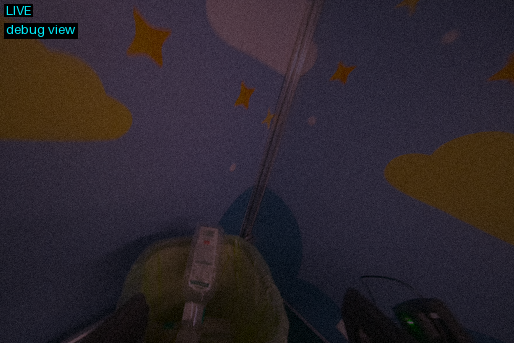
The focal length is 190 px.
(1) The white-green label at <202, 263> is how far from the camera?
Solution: 0.348 metres
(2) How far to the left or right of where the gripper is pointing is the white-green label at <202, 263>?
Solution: 0.072 metres left
